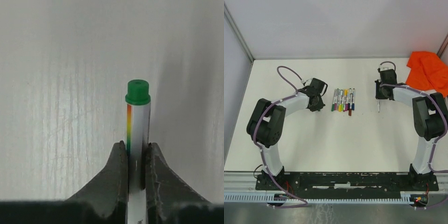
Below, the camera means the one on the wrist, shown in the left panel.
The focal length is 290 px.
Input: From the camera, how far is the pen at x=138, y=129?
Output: ~4.9 in.
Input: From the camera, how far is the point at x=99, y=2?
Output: ~6.0 in.
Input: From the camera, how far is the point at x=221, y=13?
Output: ~5.5 in.
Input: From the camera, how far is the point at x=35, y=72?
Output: ~6.5 in.
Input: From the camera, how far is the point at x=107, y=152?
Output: ~6.6 in.
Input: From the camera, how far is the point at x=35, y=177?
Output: ~7.1 in.
